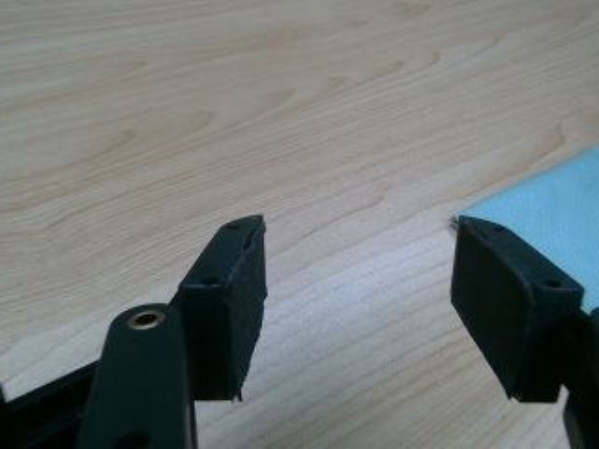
- Depth of the spot at pixel (515, 201) minus depth of the spot at pixel (510, 257) in centimetres? Answer in a sentence.
- From the camera, the spot at pixel (515, 201) is more distant than the spot at pixel (510, 257) by 10.8 cm.
- Is the spot at pixel (100, 128) or the spot at pixel (304, 283) the nearer one? Answer in a sentence.
- Out of the spot at pixel (100, 128) and the spot at pixel (304, 283), closest to the camera is the spot at pixel (304, 283).
- Let me know the depth of the spot at pixel (287, 139). Give it in centimetres. Answer in a sentence.
- The z-distance from the camera to the spot at pixel (287, 139) is 21.6 cm.
- Which is the closer of the two, the spot at pixel (568, 283) or the spot at pixel (178, 92)? Answer in a sentence.
- Measured from the camera, the closer of the spot at pixel (568, 283) and the spot at pixel (178, 92) is the spot at pixel (568, 283).
- Report the point-to-point distance between the spot at pixel (568, 283) and the spot at pixel (287, 139). Give it in centimetres. Answer in a sentence.
- A straight line from the spot at pixel (568, 283) to the spot at pixel (287, 139) would be 16.9 cm long.
- how far apart the spot at pixel (515, 201) and the spot at pixel (178, 92)
Give it in centimetres. Answer in a sentence.
- As the crow flies, the spot at pixel (515, 201) to the spot at pixel (178, 92) is 18.9 cm.
- Can you measure the spot at pixel (510, 257) to the spot at pixel (304, 283) in centimetres? Answer in a sentence.
- The straight-line distance between the spot at pixel (510, 257) and the spot at pixel (304, 283) is 9.6 cm.
